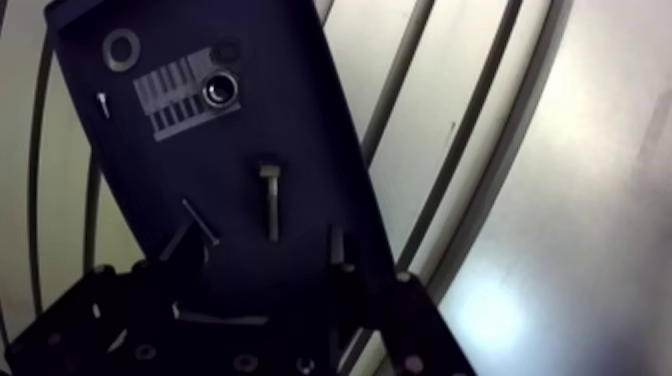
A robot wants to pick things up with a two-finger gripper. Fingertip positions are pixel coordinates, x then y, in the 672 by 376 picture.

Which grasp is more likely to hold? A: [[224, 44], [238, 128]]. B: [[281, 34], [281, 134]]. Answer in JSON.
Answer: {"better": "A", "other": "misses"}

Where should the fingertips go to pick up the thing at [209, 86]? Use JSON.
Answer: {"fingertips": [[206, 51], [239, 123]]}

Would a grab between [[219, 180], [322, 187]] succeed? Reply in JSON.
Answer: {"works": true}

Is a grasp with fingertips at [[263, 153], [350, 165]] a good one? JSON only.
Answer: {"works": false, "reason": "blocked"}

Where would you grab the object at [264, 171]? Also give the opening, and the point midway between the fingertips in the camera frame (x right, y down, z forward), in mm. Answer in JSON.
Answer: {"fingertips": [[236, 195], [306, 207]], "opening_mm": 38, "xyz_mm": [-32, 2, 204]}

